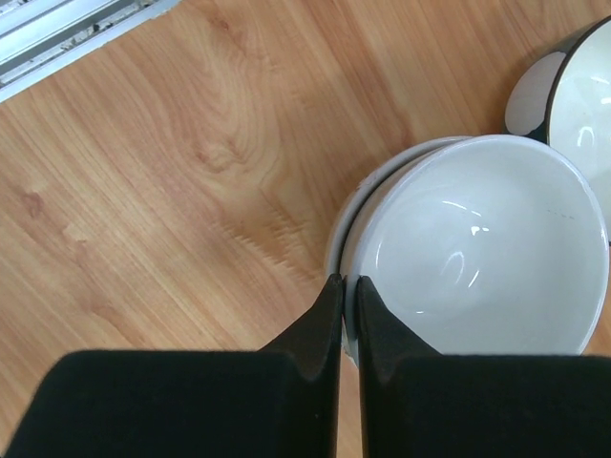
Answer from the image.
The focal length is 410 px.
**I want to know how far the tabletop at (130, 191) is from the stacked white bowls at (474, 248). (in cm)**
16.2 cm

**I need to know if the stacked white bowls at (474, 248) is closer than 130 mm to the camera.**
no

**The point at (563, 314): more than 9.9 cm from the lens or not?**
yes

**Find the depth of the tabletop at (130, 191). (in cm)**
20.7 cm

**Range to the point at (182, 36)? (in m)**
0.202 m

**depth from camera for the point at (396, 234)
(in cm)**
16.5 cm

